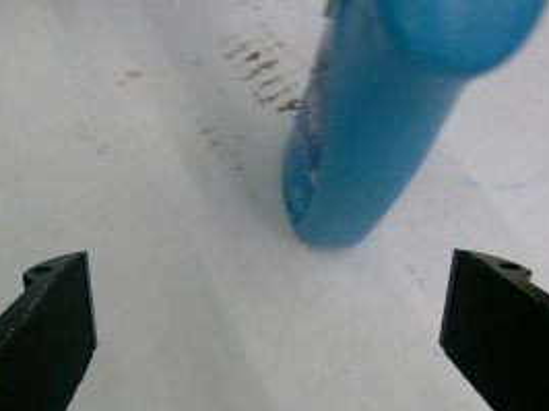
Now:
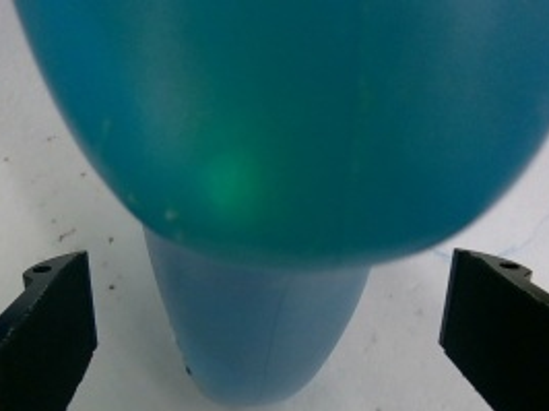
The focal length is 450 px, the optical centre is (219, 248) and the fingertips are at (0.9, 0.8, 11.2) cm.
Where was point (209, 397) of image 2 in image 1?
[301, 240]
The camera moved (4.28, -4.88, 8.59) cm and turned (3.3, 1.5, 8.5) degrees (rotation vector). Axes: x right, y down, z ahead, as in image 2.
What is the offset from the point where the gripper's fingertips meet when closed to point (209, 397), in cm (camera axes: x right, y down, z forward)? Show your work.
In image 1: (301, 240)
Lens distortion: small
Corrected for the turn = (301, 240) rotated by (-3.3, -1.5, -8.5) degrees = (289, 255)
Shift in y = 255 - 397 = -142 px
Pixels from centre = 255 - 248 = 7 px
Depth = (focal length * move down - pixels from centre * move ahead) / shift = (450 * (-4.88) - 7 * 8.59) / (-142) = (-2196 - 60.13) / (-142) = -2256.13 / (-142) = 15.9 cm
Right of the camera = (x - centre x) * depth / focal length = (209 - 219) * 15.9 / 450 = -0.4 cm
Down from the camera = (y - centre y) * depth / focal length = (397 - 248) * 15.9 / 450 = 5.3 cm
From the fingertips = (right, down, depth) - fingertips = (-0.4, 5.3, 15.9) - (0.9, 0.8, 11.2) = (-1.3, 4.5, 4.7) cm
Between the fingers? no
